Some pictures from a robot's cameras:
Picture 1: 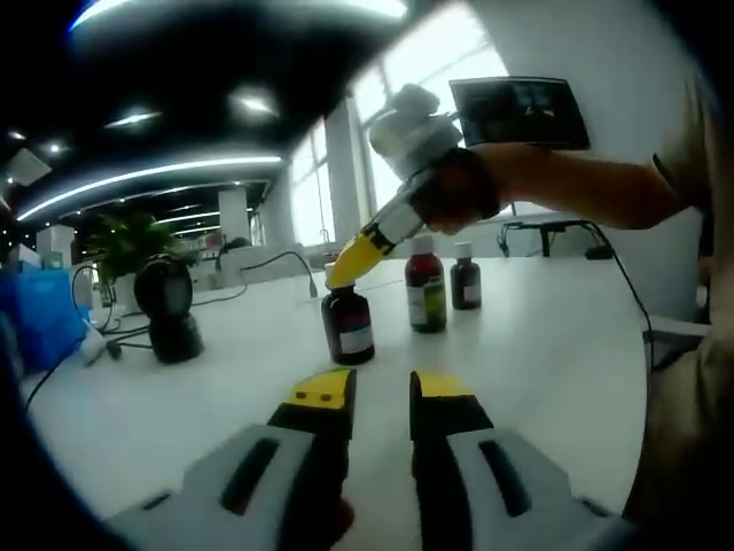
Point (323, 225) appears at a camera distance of three hundred nineteen centimetres.
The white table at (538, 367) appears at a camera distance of sixteen centimetres.
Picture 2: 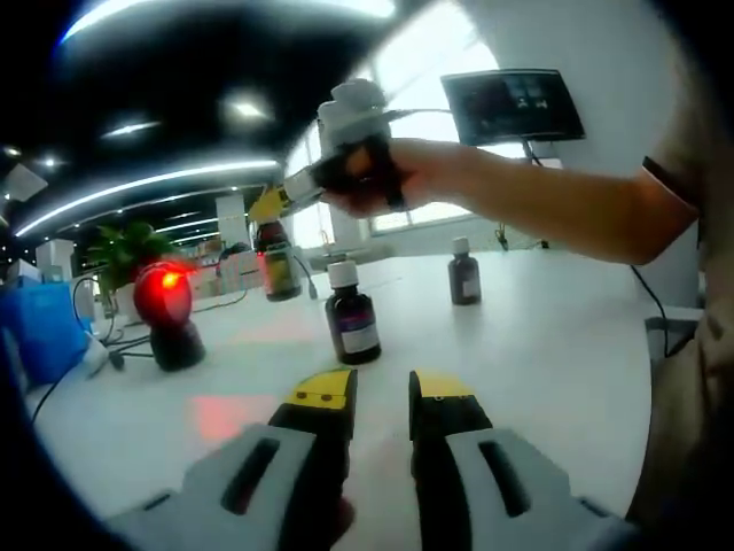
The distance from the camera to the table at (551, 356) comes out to sixteen centimetres.
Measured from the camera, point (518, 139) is seventy-three centimetres away.
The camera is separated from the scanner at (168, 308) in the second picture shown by twenty-two centimetres.
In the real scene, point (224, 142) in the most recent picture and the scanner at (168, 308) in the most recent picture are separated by three hundred forty-six centimetres, point to point.
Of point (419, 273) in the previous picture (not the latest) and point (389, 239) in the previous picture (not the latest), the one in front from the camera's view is point (389, 239) in the previous picture (not the latest).
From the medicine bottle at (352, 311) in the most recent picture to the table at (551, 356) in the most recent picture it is eighteen centimetres.
